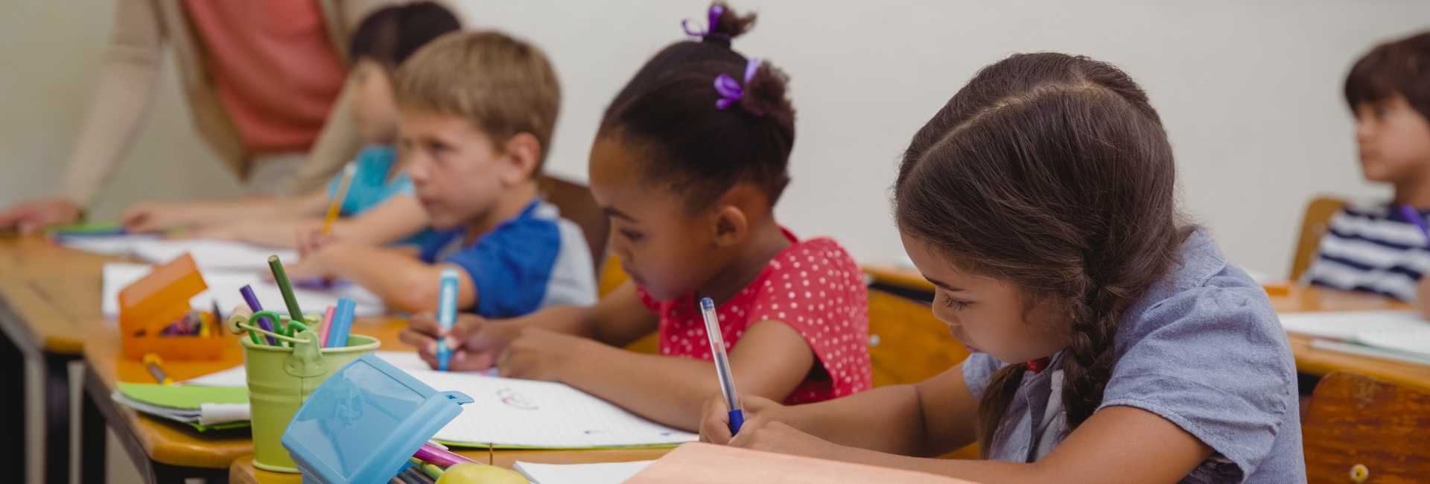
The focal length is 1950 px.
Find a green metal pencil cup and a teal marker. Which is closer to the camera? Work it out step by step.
Green metal pencil cup: at (287, 380), depth ≈ 138.7 cm
Teal marker: at (447, 314), depth ≈ 178.4 cm
Depths: 138.7 < 178.4
Closer to the camera: green metal pencil cup
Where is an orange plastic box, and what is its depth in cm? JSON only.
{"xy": [163, 311], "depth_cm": 179.9}
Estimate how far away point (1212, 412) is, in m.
1.222
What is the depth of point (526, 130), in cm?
240.7
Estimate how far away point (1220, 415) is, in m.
1.224
